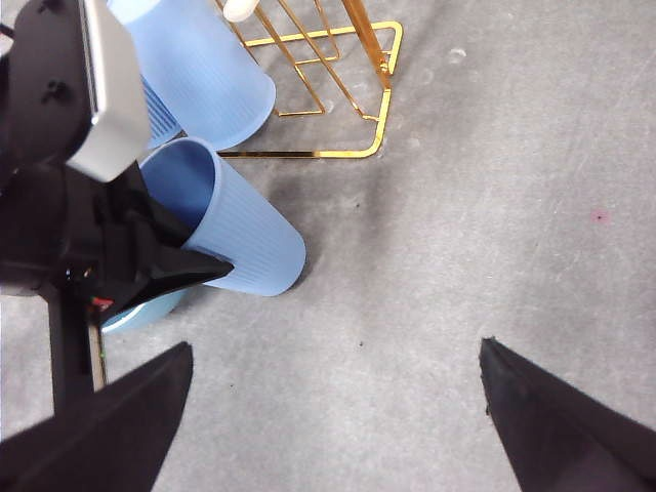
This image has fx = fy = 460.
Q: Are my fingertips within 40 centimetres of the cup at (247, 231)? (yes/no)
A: Yes
